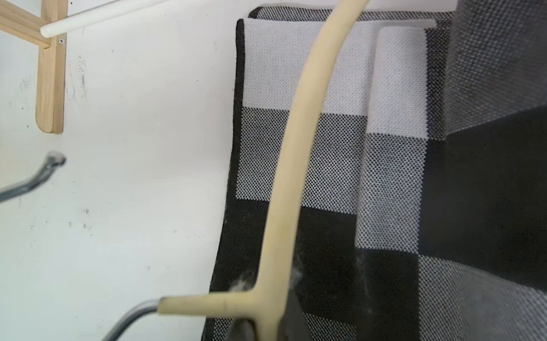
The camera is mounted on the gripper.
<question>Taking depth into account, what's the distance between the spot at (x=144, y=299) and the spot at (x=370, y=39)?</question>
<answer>11.9 inches.</answer>
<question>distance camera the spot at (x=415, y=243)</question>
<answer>7.9 inches.</answer>
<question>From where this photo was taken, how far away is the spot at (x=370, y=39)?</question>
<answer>9.0 inches.</answer>
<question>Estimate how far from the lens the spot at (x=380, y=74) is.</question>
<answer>8.7 inches.</answer>
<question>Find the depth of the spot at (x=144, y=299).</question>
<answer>11.5 inches.</answer>
